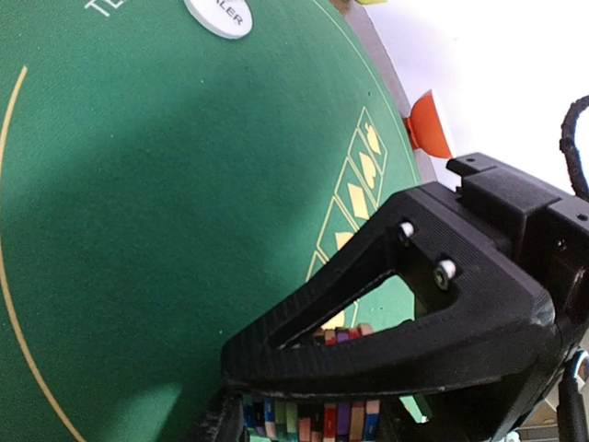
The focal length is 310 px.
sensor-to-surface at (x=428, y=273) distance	78 millimeters
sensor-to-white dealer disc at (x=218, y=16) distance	126 millimeters
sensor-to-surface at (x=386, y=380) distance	61 millimeters
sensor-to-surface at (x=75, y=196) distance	71 millimeters
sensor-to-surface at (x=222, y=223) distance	116 millimeters
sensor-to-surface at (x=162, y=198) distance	95 millimeters
